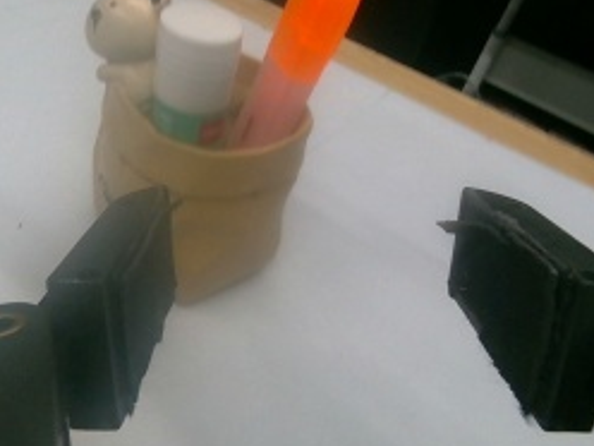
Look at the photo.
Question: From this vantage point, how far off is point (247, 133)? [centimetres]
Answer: 19.0 cm

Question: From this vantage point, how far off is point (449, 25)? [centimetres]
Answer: 156.0 cm

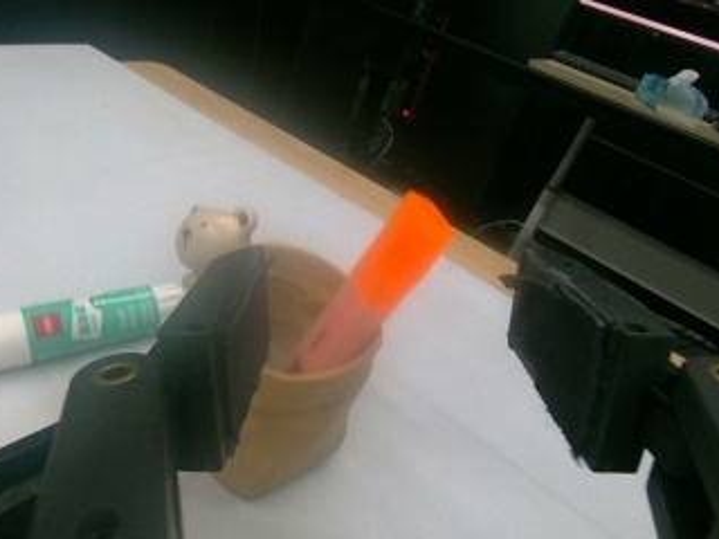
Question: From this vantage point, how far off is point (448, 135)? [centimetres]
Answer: 177.1 cm

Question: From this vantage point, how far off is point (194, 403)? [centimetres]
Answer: 7.1 cm

